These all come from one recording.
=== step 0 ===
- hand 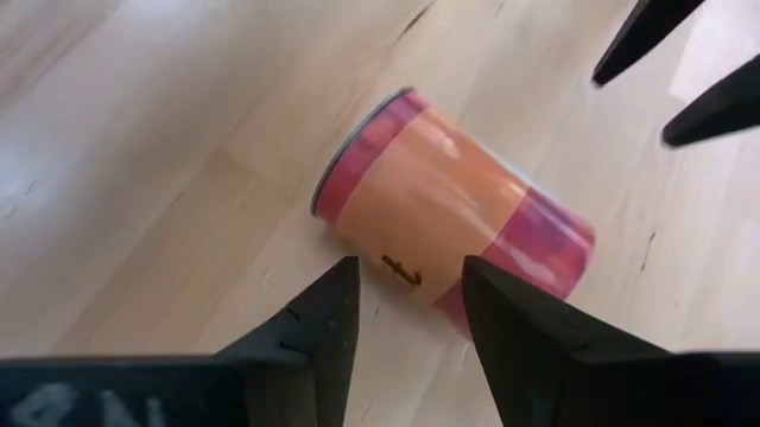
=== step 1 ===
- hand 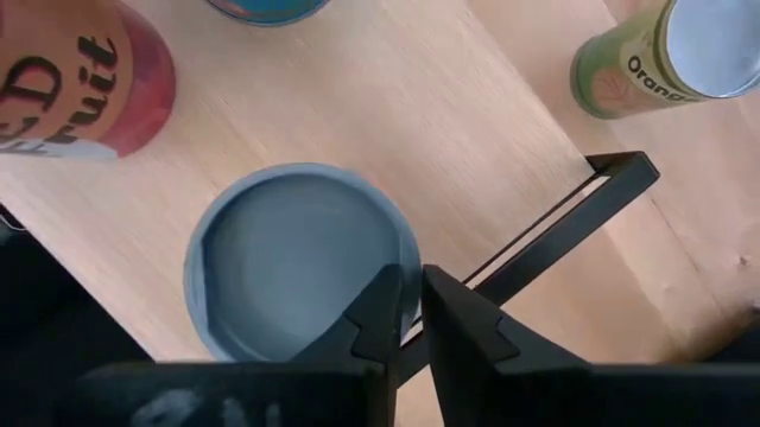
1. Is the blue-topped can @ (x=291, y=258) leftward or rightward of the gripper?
For the blue-topped can @ (x=291, y=258), it's left.
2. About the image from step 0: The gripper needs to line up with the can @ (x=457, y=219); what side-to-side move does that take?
1.4 cm to the right, approximately.
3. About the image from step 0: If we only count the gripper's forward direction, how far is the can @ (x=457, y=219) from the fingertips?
1.8 cm forward.
